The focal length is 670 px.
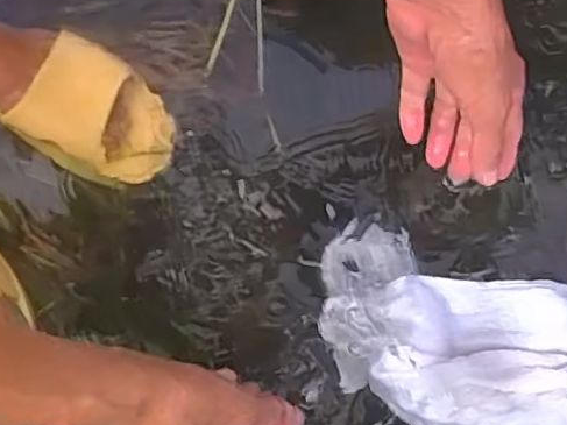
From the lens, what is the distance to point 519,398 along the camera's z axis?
39.8 centimetres

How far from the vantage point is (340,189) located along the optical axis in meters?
0.46

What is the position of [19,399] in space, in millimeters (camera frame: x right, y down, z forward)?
(-102, 74, 278)

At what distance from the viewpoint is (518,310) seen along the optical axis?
16.75 inches

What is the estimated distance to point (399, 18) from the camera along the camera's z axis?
1.124 feet

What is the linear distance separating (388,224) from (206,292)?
12.9 centimetres

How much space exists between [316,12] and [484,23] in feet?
0.99

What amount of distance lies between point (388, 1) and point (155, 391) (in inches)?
8.70

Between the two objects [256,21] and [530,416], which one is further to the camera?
[256,21]

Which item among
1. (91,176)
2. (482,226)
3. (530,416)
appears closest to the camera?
(530,416)

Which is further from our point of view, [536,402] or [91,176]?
[91,176]

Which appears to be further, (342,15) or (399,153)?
(342,15)

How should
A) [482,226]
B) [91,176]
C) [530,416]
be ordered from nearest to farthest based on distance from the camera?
[530,416]
[482,226]
[91,176]

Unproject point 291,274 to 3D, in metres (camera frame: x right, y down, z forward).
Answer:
(0.006, 0.042, 0.453)

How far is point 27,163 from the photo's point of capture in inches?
21.55

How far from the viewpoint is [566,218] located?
42.5cm

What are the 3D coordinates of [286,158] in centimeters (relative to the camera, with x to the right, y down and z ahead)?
(0.4, -3.7, 47.9)

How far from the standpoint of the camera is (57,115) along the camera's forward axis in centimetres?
55.7

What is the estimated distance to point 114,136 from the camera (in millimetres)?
550

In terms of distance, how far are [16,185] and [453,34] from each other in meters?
0.36

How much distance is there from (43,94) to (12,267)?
0.446ft

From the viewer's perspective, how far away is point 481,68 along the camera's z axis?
0.33 meters

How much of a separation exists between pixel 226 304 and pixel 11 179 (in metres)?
0.21
